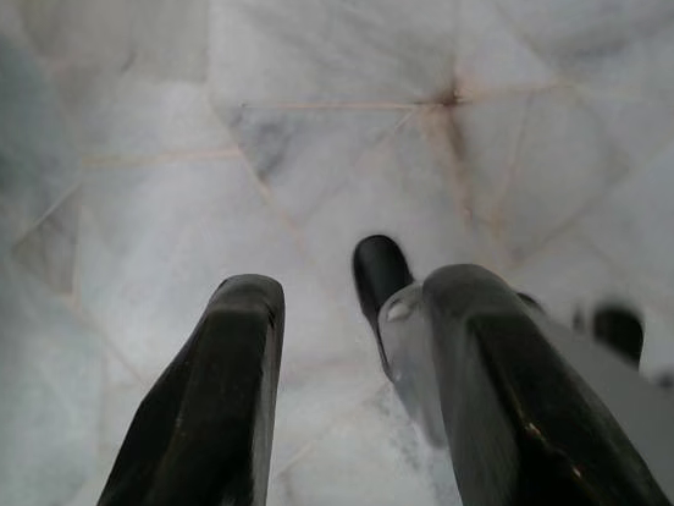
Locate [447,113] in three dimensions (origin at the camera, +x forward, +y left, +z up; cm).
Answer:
(62.3, -13.8, 17.6)

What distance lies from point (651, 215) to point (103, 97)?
710 millimetres

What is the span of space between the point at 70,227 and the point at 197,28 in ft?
0.991

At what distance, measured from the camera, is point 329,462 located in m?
0.634

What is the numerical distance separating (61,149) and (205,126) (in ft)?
0.624

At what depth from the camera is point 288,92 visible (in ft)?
2.029

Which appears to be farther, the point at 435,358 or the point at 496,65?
the point at 496,65

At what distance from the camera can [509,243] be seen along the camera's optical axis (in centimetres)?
62.7

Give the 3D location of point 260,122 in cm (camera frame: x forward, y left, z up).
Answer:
(61.9, 9.7, 16.4)

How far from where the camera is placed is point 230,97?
618 mm

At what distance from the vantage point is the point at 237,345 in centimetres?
6.9

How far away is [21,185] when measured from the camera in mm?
621

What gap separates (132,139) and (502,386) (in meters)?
0.643

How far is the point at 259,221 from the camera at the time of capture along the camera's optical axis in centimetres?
62.2

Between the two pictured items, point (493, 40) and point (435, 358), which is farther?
point (493, 40)

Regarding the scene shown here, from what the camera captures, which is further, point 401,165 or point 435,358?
point 401,165

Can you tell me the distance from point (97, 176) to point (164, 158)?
9.1 cm

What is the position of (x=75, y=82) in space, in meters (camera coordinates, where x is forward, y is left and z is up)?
(0.616, 0.335, 0.218)

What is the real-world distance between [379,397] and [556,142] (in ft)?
1.287

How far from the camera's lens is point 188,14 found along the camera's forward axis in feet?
2.018

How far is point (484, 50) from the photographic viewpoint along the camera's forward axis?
622 millimetres
